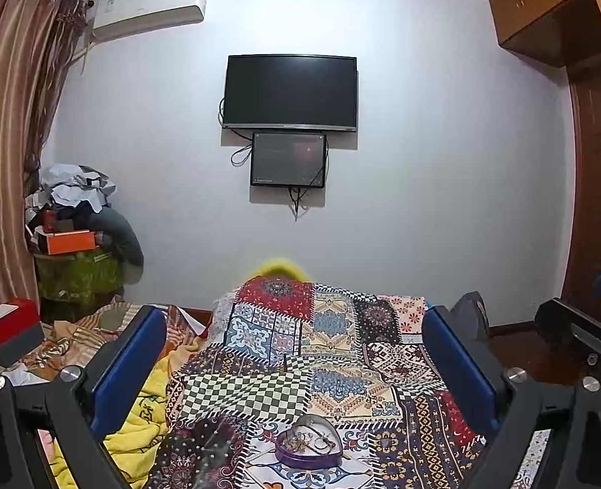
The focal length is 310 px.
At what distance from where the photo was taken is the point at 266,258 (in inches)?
69.58

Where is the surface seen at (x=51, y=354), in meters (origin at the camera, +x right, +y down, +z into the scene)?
(-0.767, 0.363, 0.680)

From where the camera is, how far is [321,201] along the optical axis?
5.570 feet

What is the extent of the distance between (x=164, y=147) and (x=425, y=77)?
1.636m

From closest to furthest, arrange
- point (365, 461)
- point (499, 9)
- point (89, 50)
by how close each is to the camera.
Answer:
point (365, 461)
point (499, 9)
point (89, 50)

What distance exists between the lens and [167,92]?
158.8 cm

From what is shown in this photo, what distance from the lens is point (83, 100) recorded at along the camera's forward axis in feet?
5.203

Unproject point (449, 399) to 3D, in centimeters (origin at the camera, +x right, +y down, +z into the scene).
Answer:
(29.4, 31.0, 50.3)

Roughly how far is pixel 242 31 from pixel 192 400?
1.878m

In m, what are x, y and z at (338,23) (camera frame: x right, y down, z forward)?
(0.239, -1.319, 1.498)

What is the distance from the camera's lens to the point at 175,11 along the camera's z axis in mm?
1387

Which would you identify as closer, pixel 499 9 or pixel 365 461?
pixel 365 461

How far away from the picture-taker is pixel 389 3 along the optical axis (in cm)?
145.9

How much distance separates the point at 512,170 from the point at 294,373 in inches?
74.51

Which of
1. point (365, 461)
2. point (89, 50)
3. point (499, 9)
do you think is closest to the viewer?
point (365, 461)

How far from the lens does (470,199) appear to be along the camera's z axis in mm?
1677

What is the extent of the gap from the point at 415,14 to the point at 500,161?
3.602ft

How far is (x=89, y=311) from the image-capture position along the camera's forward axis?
135.0 cm

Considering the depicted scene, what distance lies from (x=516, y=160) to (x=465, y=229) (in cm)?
61.8

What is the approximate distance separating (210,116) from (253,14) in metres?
0.727

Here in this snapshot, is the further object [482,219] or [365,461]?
[482,219]

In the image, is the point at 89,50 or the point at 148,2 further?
the point at 89,50

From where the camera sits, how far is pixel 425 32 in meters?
1.490
